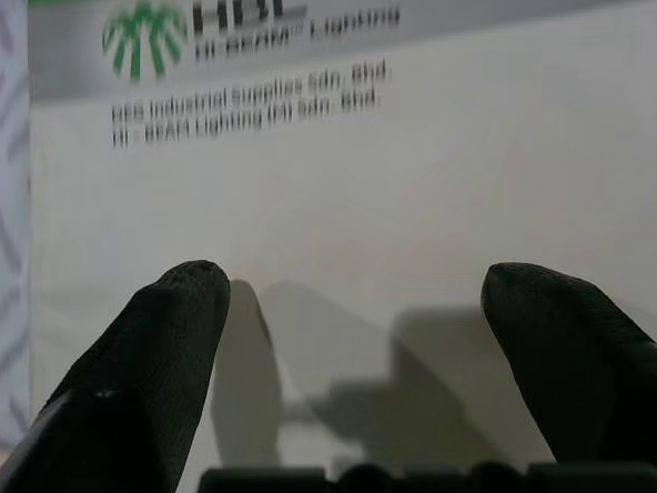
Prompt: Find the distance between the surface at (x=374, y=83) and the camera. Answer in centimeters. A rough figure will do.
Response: Roughly 12 cm.

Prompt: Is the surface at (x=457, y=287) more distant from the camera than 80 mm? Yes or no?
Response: Yes.

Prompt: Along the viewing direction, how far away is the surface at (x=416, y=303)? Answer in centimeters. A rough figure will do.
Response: Roughly 11 cm.

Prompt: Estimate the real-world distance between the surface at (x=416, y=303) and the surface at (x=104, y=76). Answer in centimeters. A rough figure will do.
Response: Roughly 11 cm.

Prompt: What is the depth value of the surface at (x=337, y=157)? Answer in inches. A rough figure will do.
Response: Roughly 5 in.

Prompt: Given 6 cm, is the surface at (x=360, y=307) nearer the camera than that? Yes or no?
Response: No.

